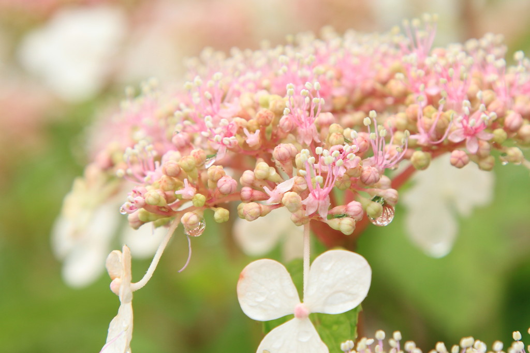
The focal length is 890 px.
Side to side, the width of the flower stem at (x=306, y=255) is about 0.1 centimeters.
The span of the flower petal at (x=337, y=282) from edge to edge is 1.3 centimeters.
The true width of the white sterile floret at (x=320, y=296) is 2.6 centimeters.
